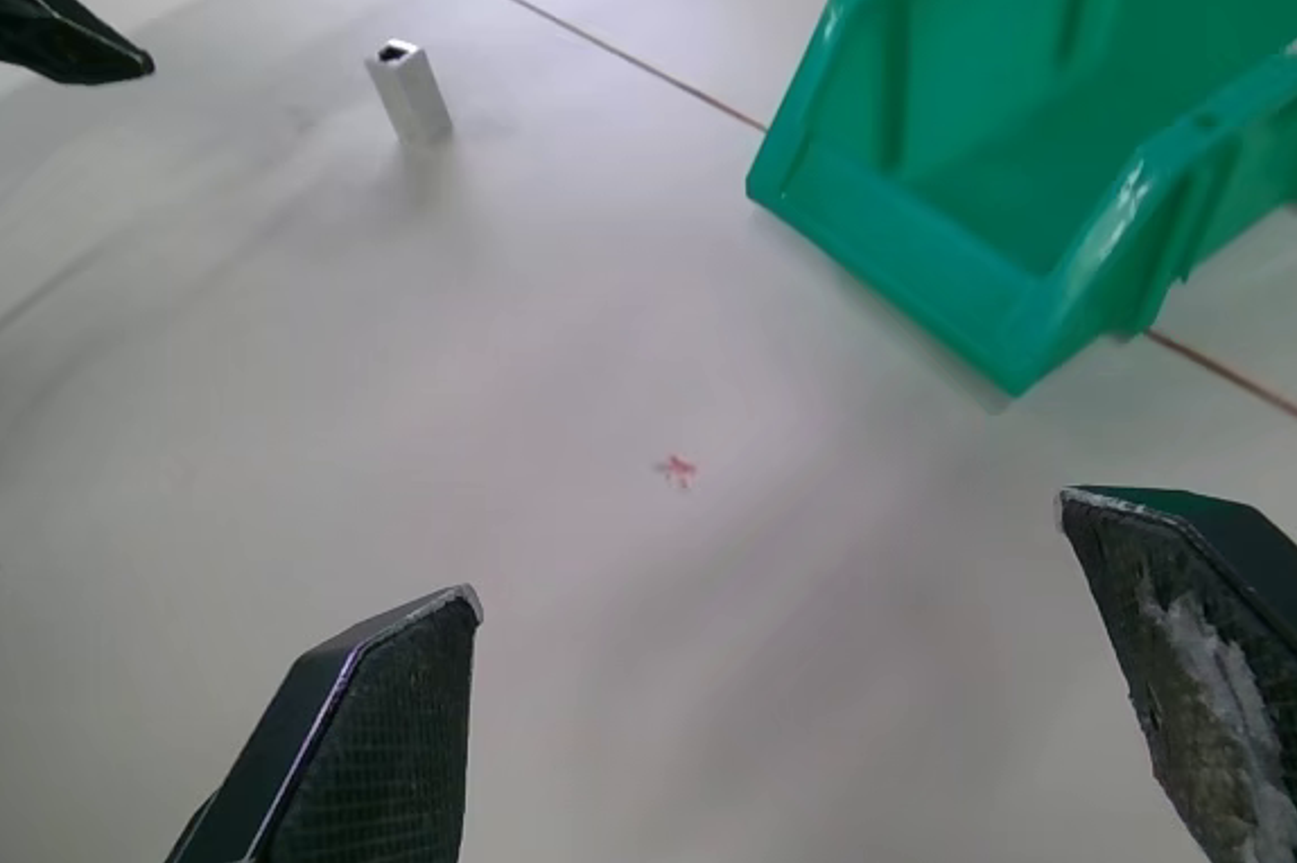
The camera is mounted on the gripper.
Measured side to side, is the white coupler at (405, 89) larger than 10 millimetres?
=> Yep.
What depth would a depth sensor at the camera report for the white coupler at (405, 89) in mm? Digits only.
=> 353
